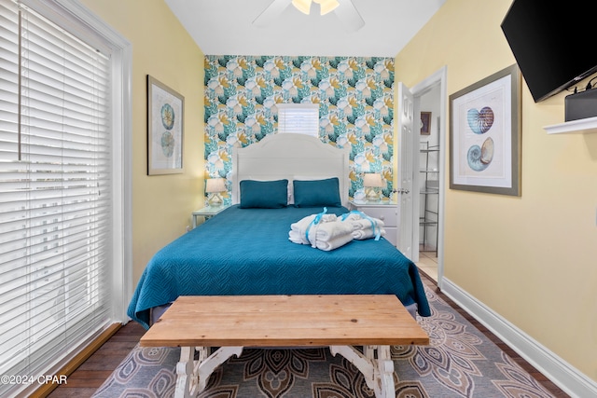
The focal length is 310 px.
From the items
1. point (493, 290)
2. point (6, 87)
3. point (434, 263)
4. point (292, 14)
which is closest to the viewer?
point (6, 87)

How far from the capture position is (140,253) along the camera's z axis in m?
2.59

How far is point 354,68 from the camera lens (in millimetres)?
4309

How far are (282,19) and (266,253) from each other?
264 centimetres

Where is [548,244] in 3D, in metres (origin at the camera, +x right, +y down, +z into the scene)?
(1.44, 0.26, 1.81)

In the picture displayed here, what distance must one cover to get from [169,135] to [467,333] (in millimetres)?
3100

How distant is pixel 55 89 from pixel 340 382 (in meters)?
2.27

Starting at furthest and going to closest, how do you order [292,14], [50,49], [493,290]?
[292,14] > [493,290] > [50,49]

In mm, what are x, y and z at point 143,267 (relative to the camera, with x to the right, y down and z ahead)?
(-1313, 575, 2648)

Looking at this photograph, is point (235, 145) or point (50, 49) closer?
point (50, 49)

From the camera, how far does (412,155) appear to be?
3.90 meters

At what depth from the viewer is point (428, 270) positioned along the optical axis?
3670 millimetres

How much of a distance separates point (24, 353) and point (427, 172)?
477 cm

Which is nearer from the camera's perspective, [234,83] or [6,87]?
[6,87]

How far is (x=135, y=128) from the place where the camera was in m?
2.50

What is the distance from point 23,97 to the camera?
155 cm

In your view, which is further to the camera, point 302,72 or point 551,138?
point 302,72

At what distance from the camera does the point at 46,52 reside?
5.57 feet

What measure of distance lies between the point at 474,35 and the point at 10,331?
3.51 metres

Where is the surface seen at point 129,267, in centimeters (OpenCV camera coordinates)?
(-130, 52, 240)

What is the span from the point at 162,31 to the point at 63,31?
1.30m

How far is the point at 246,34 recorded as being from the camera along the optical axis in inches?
142

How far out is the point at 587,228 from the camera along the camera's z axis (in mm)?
1582
